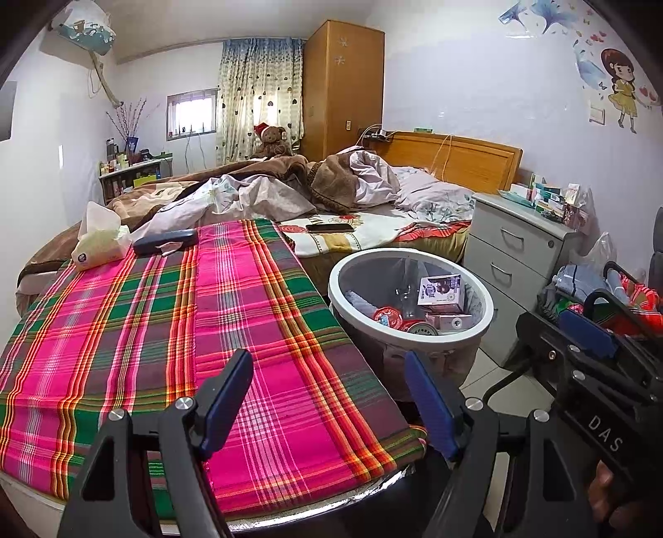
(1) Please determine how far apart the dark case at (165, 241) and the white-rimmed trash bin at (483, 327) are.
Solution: about 21.4 inches
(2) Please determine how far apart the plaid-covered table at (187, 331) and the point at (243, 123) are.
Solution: about 105.0 inches
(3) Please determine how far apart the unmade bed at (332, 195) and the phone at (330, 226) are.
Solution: about 9.1 inches
